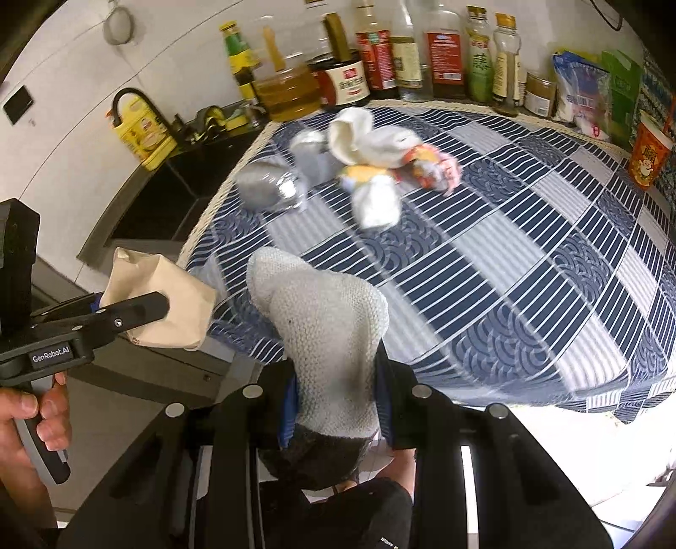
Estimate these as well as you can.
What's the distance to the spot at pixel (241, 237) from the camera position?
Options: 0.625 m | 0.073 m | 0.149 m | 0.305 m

0.305 m

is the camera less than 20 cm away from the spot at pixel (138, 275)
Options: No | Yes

Yes

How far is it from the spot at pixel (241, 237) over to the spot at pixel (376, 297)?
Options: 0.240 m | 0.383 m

0.240 m

